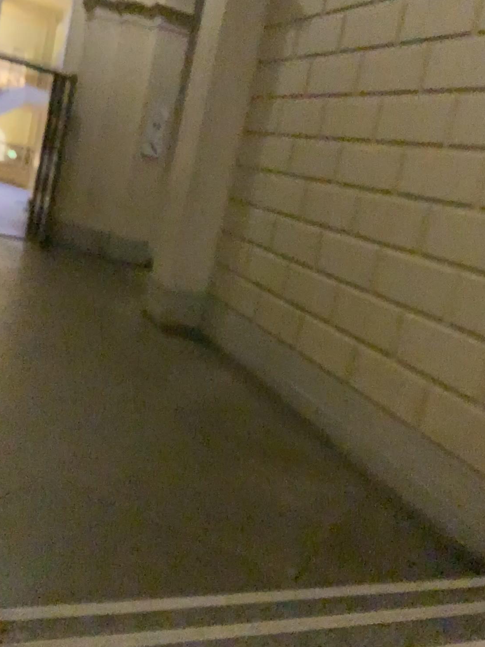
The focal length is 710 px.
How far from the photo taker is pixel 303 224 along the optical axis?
15.3 feet

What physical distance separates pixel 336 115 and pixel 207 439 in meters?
2.17

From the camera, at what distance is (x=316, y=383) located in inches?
170

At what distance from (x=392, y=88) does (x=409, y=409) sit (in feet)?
5.86

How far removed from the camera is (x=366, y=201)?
159 inches

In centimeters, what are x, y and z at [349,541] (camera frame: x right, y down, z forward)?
(45, 91, 301)

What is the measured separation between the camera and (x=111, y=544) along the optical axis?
258cm

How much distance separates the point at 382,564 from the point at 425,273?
55.7 inches

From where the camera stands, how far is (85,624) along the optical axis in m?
1.87

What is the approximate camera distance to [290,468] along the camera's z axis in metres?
3.66

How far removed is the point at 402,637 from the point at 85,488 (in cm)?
147

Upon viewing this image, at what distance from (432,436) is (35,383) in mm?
2185

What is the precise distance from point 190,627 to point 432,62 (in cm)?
298

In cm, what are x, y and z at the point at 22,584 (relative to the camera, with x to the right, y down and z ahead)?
(-66, 79, 223)

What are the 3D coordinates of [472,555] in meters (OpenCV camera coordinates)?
(0.95, 0.95, 2.96)

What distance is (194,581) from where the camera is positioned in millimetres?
2431

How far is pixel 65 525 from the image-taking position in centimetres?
265

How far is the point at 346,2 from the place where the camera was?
444 cm
